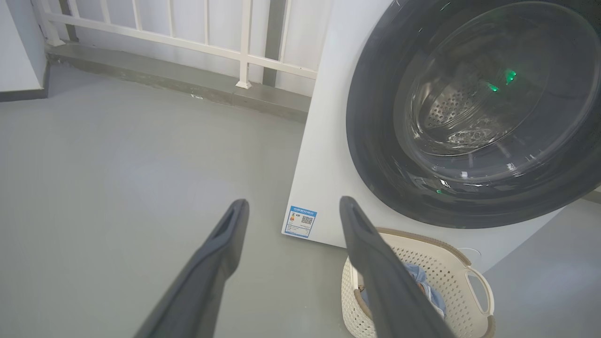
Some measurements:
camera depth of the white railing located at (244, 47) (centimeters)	102.8
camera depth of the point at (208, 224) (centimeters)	60.9
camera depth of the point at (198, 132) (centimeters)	92.6
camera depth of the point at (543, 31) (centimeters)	31.0
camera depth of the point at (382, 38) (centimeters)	30.3
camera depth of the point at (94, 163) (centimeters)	69.2
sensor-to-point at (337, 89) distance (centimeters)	37.7
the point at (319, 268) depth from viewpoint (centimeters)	57.5
